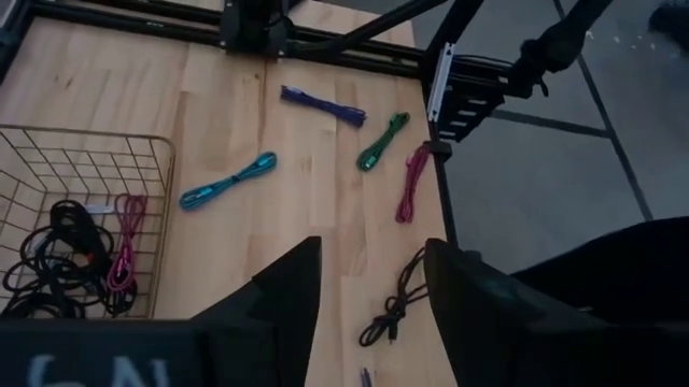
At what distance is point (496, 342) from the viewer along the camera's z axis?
0.221 ft

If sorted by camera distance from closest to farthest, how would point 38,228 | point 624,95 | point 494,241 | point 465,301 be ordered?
point 465,301
point 38,228
point 494,241
point 624,95

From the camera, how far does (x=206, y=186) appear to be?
0.536m

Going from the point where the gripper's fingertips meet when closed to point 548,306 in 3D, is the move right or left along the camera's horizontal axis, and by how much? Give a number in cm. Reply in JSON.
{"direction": "right", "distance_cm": 2.8}

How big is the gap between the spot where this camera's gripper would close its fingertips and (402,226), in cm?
51.5

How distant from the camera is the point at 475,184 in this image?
6.065 feet

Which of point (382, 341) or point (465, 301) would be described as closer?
point (465, 301)

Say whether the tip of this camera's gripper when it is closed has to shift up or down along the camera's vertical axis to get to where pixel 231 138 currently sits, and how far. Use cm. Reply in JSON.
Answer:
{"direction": "up", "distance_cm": 12.0}

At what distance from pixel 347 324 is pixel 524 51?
710 millimetres

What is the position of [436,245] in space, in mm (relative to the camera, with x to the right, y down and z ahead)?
(25, 14, 98)

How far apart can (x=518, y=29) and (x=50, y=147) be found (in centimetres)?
289.3

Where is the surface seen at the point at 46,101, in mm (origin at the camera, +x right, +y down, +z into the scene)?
(-470, -150, 540)

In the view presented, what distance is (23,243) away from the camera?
441 millimetres

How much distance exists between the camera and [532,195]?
1.927 metres

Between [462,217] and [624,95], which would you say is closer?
[462,217]

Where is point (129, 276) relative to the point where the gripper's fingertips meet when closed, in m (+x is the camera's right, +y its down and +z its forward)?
(-0.281, 0.081, 0.322)

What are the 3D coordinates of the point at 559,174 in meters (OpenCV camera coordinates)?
(1.265, -0.132, 2.057)

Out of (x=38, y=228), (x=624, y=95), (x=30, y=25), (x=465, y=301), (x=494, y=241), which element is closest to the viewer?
(x=465, y=301)

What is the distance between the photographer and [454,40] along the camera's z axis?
687 mm

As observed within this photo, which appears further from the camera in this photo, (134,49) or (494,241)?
(494,241)

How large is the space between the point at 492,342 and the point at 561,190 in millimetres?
2287

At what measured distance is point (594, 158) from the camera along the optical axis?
87.16 inches

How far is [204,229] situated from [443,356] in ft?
1.365

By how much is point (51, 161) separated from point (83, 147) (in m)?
0.044

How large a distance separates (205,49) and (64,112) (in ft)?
0.846

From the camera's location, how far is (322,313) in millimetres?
519

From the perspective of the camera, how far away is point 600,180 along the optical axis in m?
2.139
